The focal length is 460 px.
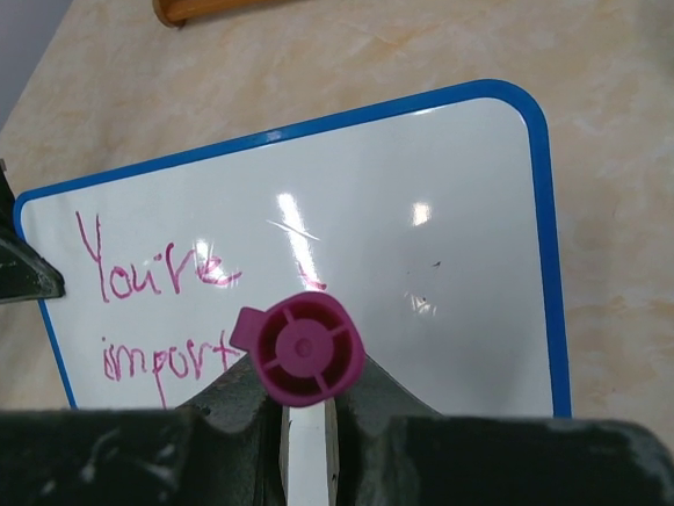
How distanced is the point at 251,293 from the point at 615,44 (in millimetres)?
283

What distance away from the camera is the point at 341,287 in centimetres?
19.5

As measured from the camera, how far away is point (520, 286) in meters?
0.165

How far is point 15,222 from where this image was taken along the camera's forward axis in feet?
0.906

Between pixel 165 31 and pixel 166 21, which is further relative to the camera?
pixel 165 31

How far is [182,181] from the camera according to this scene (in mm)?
216

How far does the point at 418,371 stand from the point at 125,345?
6.85 inches

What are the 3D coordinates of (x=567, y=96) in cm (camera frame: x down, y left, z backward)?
(-10.2, -15.0, -30.0)

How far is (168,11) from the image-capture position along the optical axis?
496 mm

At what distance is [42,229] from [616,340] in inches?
13.05

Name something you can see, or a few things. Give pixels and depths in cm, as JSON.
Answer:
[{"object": "pink marker", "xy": [301, 347], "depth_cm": 7.3}]

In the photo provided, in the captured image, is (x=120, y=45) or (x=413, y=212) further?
(x=120, y=45)

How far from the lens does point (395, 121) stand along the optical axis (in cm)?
16.9

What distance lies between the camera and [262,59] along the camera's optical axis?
0.440 metres

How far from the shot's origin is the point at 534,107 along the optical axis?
0.491ft

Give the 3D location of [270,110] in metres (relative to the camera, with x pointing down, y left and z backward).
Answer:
(-0.128, 0.060, -0.410)

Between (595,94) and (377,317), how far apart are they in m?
0.220
